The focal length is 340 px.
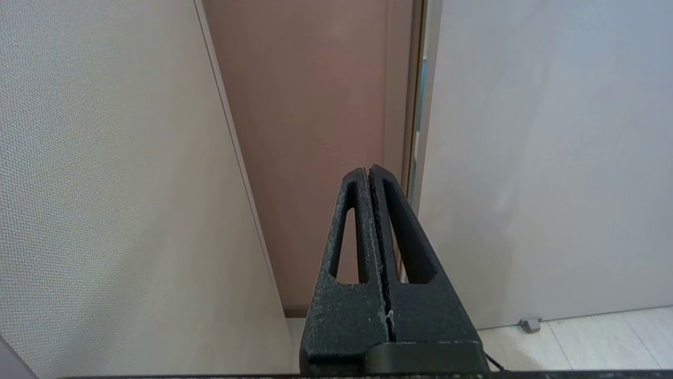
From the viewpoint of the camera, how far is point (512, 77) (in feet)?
1.529

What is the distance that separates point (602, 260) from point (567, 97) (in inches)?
17.00

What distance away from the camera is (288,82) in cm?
57.2

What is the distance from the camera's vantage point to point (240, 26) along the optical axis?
518 mm

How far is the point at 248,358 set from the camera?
499 mm

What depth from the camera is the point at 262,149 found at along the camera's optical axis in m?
0.648

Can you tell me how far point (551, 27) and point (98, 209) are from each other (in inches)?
20.46

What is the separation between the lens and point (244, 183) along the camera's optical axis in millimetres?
545

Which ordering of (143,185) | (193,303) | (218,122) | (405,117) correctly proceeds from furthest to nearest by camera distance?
(405,117)
(218,122)
(193,303)
(143,185)

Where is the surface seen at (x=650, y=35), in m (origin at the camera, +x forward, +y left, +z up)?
(0.441, -0.403, 0.201)

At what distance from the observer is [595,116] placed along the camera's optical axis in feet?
1.666

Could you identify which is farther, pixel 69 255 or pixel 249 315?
pixel 249 315

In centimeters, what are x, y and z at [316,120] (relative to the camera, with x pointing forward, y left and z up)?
(61.7, 3.8, 12.9)

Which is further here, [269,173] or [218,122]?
[269,173]

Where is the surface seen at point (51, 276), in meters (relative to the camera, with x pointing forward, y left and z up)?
(0.180, 0.151, -0.044)

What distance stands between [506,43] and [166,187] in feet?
1.428

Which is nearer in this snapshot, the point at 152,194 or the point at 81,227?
the point at 81,227

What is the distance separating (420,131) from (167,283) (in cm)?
39.2

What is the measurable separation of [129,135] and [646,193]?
0.793 metres

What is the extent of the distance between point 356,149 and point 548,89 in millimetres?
320

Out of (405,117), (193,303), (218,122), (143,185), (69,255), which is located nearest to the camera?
(69,255)

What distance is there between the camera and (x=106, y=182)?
0.744 ft

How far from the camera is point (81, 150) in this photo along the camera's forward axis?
0.678 ft
